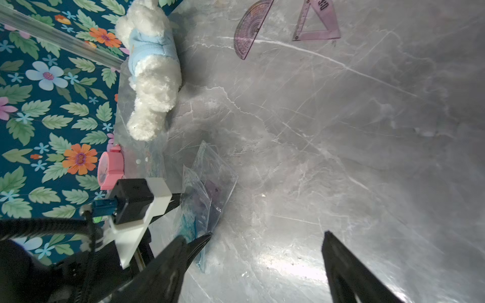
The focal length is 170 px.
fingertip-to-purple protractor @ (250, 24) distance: 33.0 centimeters.
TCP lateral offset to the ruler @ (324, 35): 9.5 centimeters right.
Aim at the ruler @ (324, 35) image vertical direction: Up.
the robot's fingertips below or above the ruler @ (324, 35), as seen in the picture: Below.
